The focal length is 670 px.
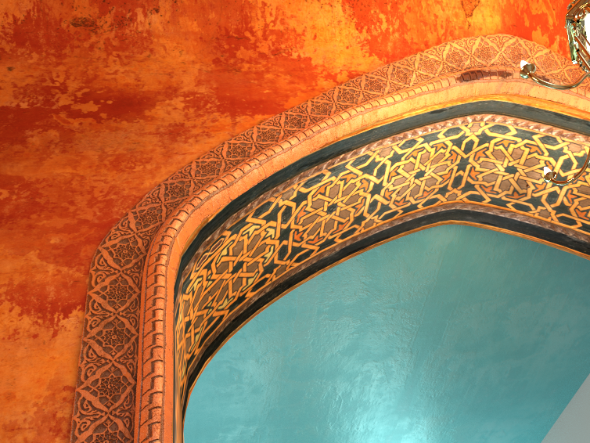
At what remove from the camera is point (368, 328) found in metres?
5.66

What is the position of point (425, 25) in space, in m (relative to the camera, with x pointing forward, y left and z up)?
(4.01, -0.77, 1.19)

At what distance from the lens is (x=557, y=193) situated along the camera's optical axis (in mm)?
4354

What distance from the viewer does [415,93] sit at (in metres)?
3.71

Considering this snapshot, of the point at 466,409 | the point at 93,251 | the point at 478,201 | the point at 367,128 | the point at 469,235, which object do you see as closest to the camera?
the point at 93,251

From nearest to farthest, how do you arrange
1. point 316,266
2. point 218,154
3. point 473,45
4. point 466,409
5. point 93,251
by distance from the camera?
point 93,251 → point 218,154 → point 473,45 → point 316,266 → point 466,409

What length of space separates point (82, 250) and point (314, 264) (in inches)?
66.8

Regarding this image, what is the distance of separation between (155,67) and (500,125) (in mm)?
2067

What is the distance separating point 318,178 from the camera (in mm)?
3657

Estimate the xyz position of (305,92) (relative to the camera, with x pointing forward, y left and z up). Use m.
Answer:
(3.75, -0.06, 0.71)

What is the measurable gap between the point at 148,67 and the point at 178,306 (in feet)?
4.57

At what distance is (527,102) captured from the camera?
398cm

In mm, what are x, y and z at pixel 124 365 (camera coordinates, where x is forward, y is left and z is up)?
(2438, 568, -500)

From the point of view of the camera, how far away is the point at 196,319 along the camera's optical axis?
11.1ft

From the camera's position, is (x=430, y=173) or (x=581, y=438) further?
(x=581, y=438)

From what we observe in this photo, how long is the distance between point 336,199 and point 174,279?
140 cm

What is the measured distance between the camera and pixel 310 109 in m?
3.60

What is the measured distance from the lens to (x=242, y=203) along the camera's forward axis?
3271mm

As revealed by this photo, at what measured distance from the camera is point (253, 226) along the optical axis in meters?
3.47

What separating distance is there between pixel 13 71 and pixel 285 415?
162 inches

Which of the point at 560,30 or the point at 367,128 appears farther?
the point at 560,30

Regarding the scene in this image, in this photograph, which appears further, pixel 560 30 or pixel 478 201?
pixel 478 201

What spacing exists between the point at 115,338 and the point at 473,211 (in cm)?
290
